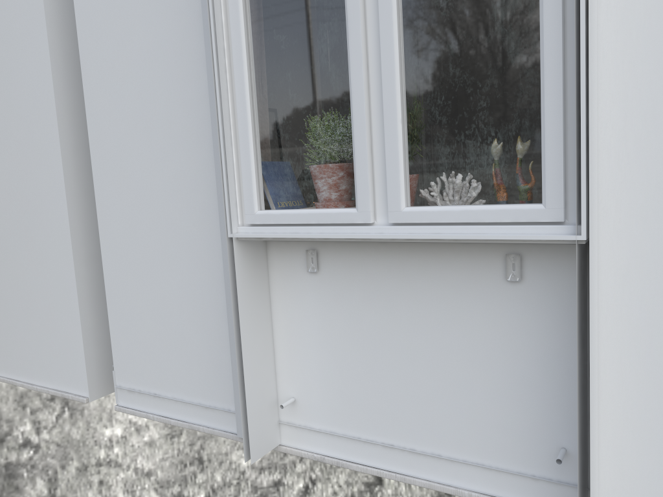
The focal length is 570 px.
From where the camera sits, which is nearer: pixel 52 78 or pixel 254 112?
pixel 254 112

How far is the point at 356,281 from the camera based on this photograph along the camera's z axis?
1.86 m

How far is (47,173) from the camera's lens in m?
2.64

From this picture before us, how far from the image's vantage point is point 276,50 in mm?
1762

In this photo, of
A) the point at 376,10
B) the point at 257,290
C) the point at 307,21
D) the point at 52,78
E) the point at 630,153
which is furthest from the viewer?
the point at 52,78

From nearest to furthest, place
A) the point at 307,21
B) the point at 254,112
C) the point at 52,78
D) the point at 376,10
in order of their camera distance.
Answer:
the point at 376,10 → the point at 307,21 → the point at 254,112 → the point at 52,78

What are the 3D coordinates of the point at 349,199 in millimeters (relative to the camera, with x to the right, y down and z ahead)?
(55, -139, 1699)

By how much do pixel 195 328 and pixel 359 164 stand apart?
1049 millimetres

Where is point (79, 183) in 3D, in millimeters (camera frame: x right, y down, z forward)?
(-1162, -291, 2652)

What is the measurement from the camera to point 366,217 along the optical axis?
1652 mm

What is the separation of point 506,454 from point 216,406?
1.14m

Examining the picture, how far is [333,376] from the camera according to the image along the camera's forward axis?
6.43 feet

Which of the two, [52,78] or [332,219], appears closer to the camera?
[332,219]

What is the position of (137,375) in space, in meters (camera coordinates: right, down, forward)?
(-0.85, 0.56, 2.50)

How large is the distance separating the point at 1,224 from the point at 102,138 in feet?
3.04

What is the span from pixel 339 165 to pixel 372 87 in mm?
246

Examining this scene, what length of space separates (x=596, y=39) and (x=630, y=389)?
0.87m

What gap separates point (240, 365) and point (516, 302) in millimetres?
938

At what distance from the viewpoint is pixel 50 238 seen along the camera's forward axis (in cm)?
270

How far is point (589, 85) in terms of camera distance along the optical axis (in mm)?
1284

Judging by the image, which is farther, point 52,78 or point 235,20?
point 52,78

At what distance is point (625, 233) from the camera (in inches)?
55.5

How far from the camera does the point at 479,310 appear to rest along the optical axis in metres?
1.66
